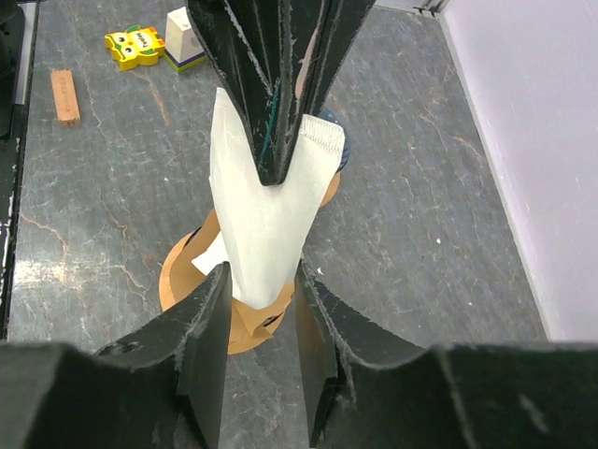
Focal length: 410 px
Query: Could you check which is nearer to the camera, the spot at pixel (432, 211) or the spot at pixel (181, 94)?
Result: the spot at pixel (181, 94)
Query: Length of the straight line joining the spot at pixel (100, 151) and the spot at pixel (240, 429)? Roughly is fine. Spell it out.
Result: thirty-six centimetres
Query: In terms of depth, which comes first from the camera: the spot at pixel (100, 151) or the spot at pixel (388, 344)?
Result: the spot at pixel (388, 344)
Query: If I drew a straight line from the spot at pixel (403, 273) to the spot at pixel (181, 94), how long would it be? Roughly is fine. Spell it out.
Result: thirty-nine centimetres
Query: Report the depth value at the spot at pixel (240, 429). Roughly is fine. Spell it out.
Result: forty-two centimetres
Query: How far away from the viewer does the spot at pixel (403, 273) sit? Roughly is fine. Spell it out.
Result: fifty-seven centimetres
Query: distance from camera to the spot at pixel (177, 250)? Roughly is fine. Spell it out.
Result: thirty-four centimetres
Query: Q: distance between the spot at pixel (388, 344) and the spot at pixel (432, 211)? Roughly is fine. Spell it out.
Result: fifty-eight centimetres
